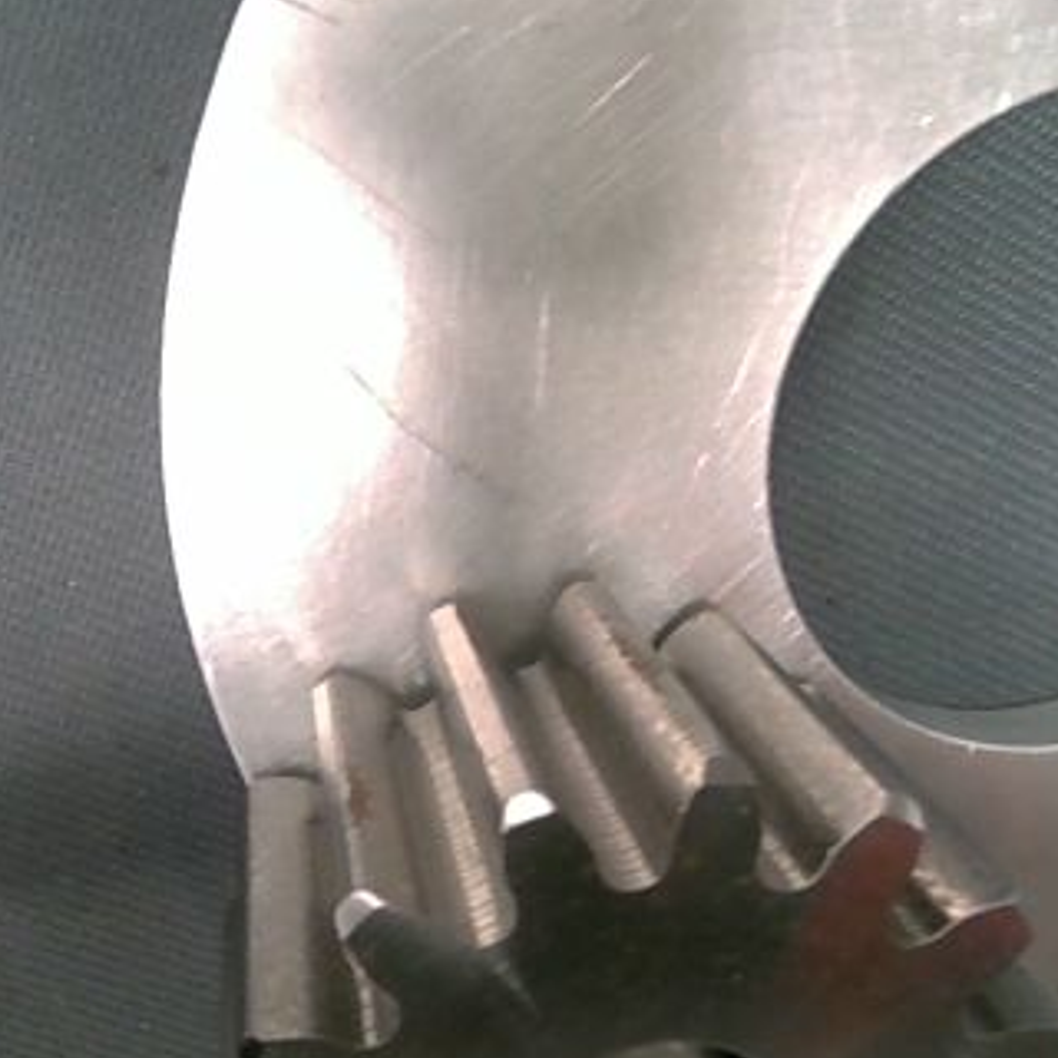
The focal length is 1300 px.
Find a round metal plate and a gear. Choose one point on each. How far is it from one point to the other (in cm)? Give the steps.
Round metal plate: at (567, 104), depth ≈ 8.6 cm
Gear: at (639, 1029), depth ≈ 7.3 cm
Offset in the image plane ≈ 5.8 cm
Depth offset = 8.6 - 7.3 = 1.3 cm
Distance = √(offset in the image plane² + depth offset²) = √(5.8² + 1.3²) = 5.9 cm
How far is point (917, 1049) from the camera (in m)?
0.07
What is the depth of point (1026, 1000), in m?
0.08
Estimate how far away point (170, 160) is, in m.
0.09
